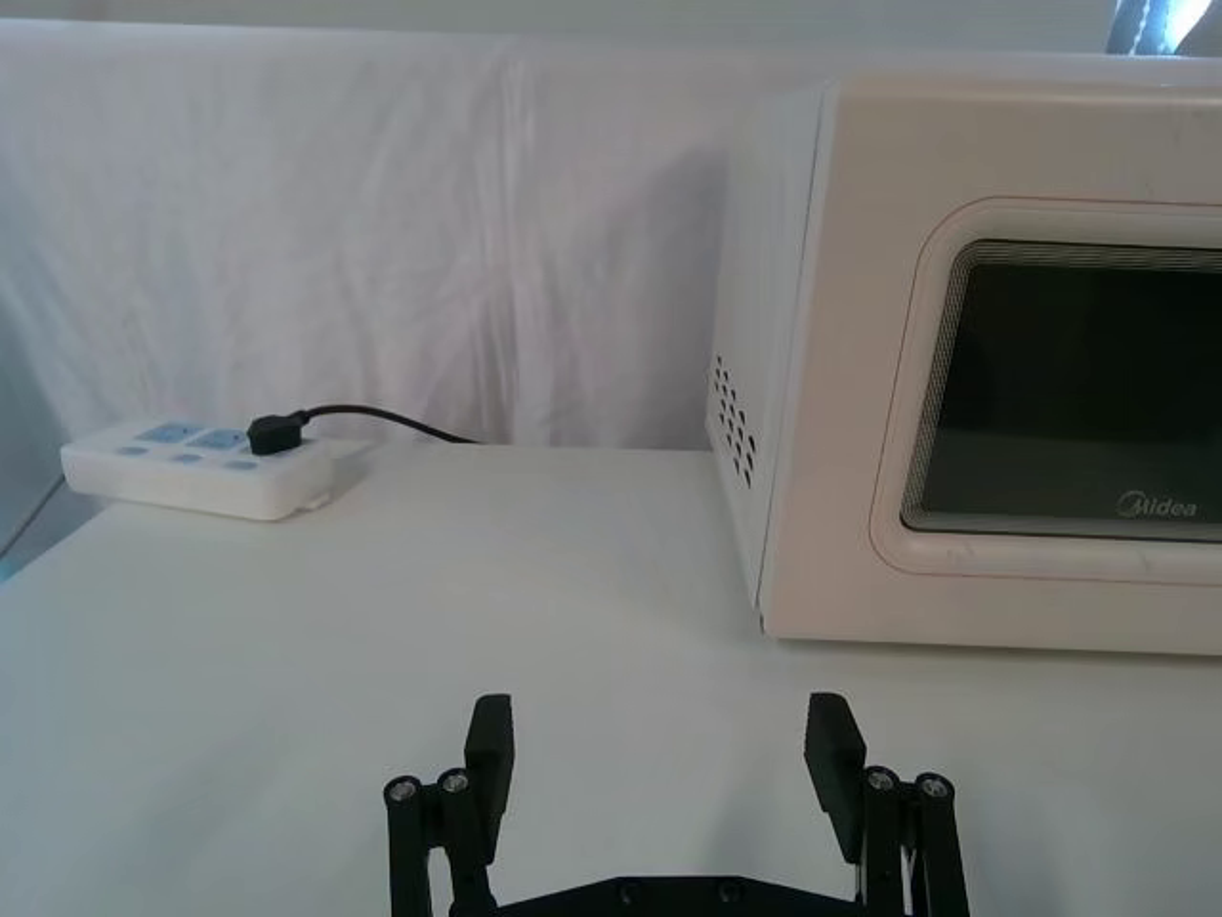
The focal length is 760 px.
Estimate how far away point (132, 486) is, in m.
0.494
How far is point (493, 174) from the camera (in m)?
0.606
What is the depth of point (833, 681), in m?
0.349
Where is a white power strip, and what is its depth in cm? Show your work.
Position in the image: (207, 470)
Opposite edges: (61, 449), (330, 485)
Apparent span = √((330 − 61)² + (485 − 449)²) = 271 px
Real span ≈ 17.9 cm
Distance = focal length × real span / apparent span = 760 × 17.9 / 271 = 50.2 cm
